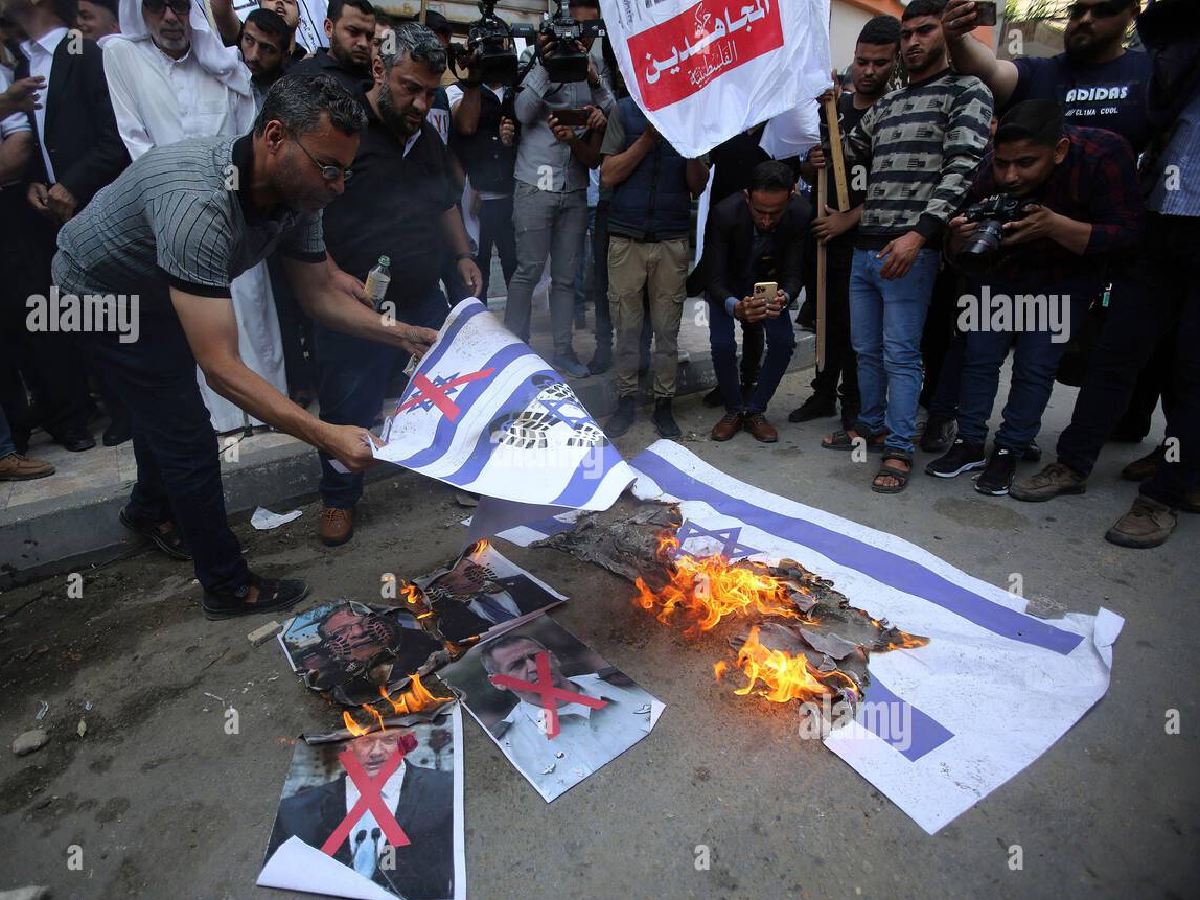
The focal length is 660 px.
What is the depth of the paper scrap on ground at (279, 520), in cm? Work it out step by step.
Edge pixels: (252, 513), (300, 516)
Real span ≈ 28.7 cm
Apparent span = √((300 − 252)² + (516 − 513)²) = 48 px
Depth = focal length × real span ÷ apparent span = 660 × 28.7 ÷ 48 = 394.6 cm
